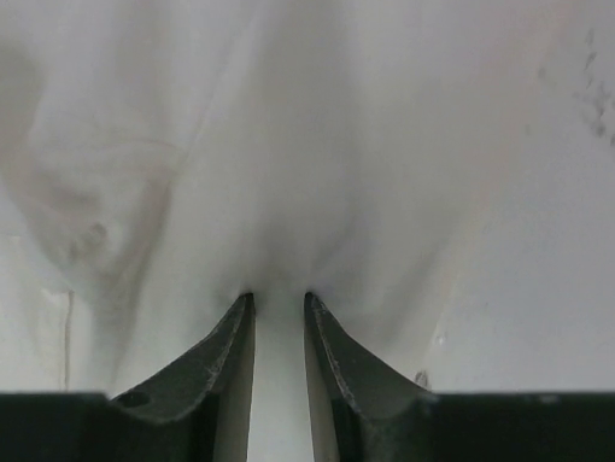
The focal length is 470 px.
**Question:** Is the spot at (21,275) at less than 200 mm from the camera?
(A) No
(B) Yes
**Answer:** (B)

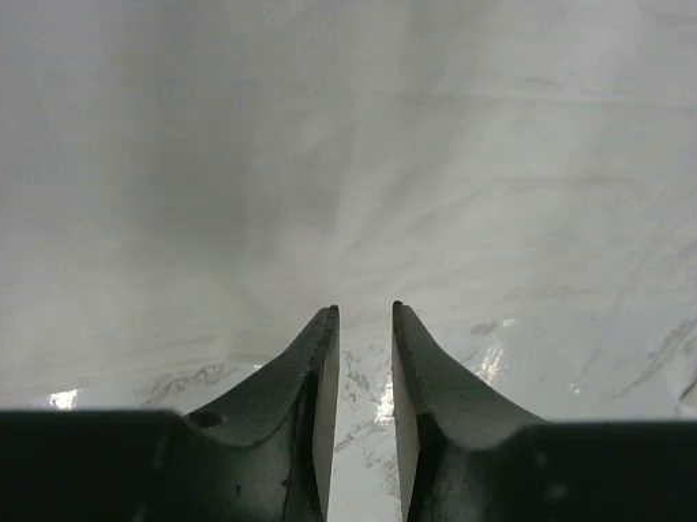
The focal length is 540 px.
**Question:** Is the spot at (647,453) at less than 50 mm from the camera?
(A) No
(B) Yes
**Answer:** (B)

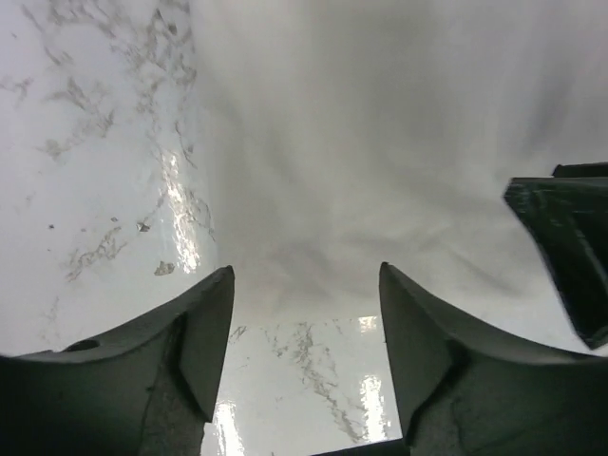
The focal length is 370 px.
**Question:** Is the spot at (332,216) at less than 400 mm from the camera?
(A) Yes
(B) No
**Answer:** (A)

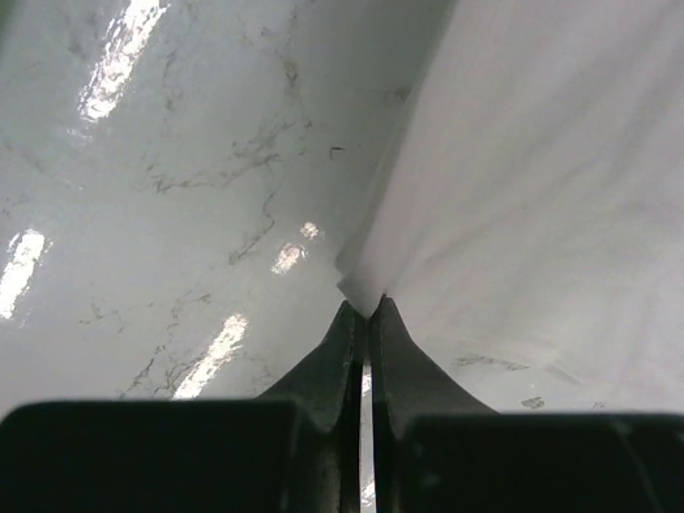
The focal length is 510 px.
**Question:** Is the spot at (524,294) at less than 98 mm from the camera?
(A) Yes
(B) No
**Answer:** (B)

